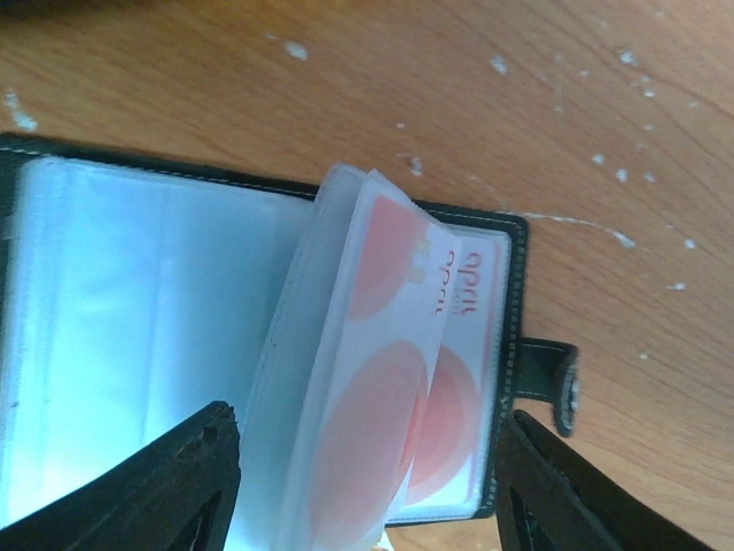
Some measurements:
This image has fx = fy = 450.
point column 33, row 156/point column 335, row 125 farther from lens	point column 335, row 125
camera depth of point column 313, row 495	0.096 meters
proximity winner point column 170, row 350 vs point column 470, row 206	point column 170, row 350
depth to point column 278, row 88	0.129 meters
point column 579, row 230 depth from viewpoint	0.164 meters
